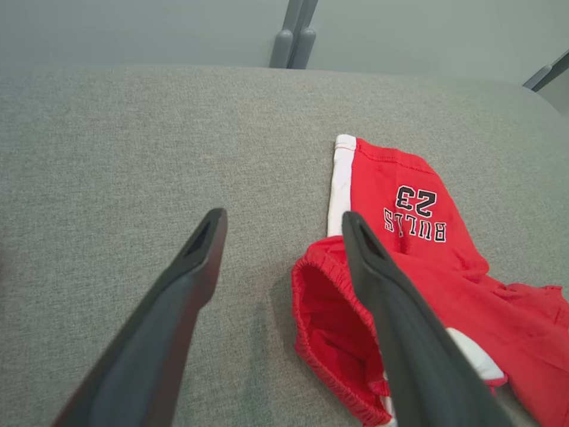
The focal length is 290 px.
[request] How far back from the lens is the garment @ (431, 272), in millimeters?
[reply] 212 mm
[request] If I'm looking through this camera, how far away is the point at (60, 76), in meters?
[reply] 0.256 m
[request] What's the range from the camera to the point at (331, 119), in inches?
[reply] 12.5 in
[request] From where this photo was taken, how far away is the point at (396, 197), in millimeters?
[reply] 272 mm
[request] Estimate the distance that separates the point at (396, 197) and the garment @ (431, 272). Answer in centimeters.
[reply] 8.3 cm
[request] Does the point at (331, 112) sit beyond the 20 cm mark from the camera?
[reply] yes
